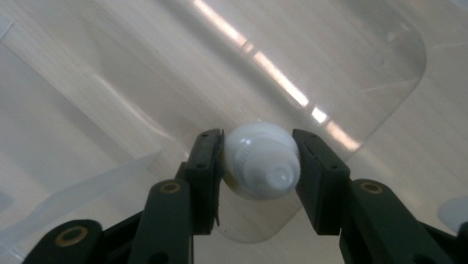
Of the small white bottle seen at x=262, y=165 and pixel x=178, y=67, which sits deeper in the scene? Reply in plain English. Farther: pixel x=178, y=67
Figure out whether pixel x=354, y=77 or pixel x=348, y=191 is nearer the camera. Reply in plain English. Pixel x=348, y=191, it seems.
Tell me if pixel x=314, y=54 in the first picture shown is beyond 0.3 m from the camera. No
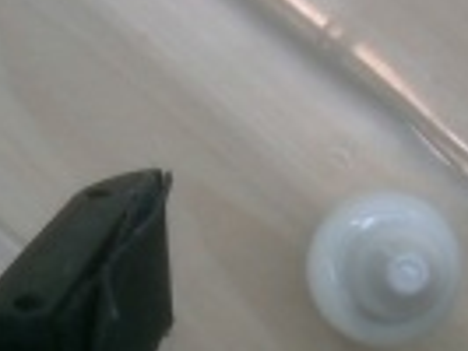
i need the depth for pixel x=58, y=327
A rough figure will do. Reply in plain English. That's 0.07 m.
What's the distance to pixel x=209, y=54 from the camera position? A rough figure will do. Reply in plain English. Estimated at 0.21 m.
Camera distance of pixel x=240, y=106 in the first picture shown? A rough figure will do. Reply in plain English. That's 0.15 m.
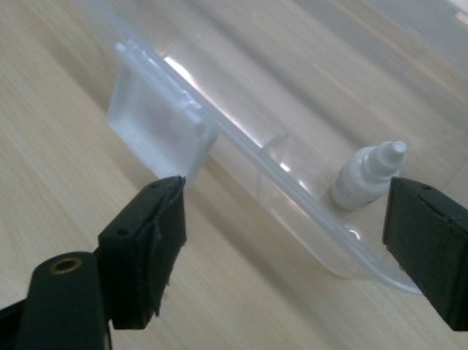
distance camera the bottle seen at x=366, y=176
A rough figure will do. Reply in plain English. Roughly 0.18 m.
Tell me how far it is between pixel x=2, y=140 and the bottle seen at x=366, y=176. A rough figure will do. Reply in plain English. Around 0.27 m.
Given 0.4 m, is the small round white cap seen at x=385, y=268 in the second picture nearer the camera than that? Yes
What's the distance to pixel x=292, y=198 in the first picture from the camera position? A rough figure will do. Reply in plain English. Somewhere near 0.16 m.
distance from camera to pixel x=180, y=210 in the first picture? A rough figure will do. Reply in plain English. Estimated at 0.06 m.
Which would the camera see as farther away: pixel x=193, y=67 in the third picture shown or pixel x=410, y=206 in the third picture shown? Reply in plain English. Pixel x=193, y=67 in the third picture shown sits farther back.
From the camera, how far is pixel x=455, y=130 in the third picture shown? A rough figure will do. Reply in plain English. About 0.25 m from the camera.
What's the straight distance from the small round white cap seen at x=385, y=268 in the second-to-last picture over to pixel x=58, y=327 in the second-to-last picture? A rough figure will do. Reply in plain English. Roughly 0.14 m in a straight line.
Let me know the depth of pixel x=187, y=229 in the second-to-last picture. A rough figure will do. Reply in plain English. It's about 0.21 m away.
